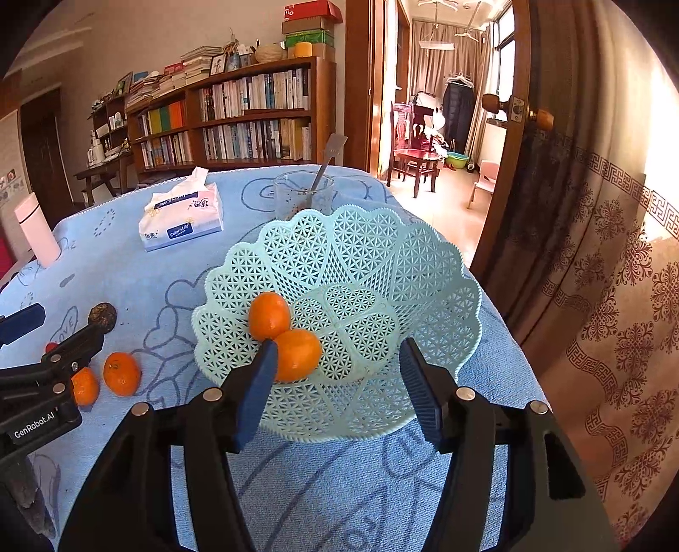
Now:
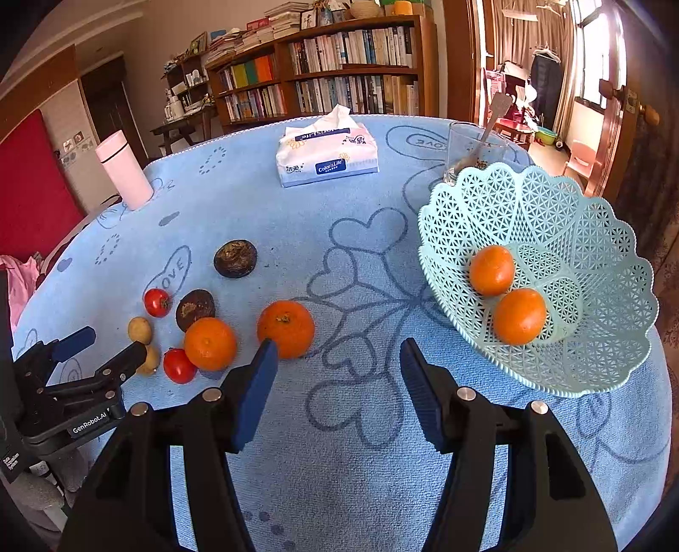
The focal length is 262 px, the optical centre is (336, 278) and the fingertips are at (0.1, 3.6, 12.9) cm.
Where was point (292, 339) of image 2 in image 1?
[121, 381]
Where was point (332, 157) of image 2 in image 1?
[179, 222]
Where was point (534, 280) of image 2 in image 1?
[335, 321]
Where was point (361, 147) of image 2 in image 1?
[204, 210]
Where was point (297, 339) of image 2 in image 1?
[125, 381]
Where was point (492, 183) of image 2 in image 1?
[299, 231]
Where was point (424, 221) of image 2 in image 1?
[213, 281]
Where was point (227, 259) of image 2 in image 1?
[94, 319]
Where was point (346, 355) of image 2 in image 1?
[161, 394]
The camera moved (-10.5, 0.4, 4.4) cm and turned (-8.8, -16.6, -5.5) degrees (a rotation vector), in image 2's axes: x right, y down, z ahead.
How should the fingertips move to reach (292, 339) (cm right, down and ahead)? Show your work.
Match in image 1: (121, 381)
Lens distortion: too large to triangulate
Estimated depth ≈ 15.6 cm
Right of the camera = (x - centre x) * depth / focal length = (292 - 336) * 15.6 / 262 = -2.6 cm
Down from the camera = (y - centre y) * depth / focal length = (339 - 278) * 15.6 / 262 = 3.6 cm
Offset = (right, down, depth) - fingertips = (-2.6, 3.6, 15.6) - (0.1, 3.6, 12.9) = (-2.7, 0.0, 2.7) cm
Would closing now pinch that exact spot? no
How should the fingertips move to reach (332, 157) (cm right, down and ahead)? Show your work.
Match in image 1: (179, 222)
Lens distortion: too large to triangulate
Estimated depth ≈ 29.5 cm
Right of the camera ≈ -0.5 cm
Down from the camera ≈ -14.7 cm
Offset = (right, down, depth) - fingertips = (-0.5, -14.7, 29.5) - (0.1, 3.6, 12.9) = (-0.6, -18.3, 16.6) cm
Would closing now pinch that exact spot? no
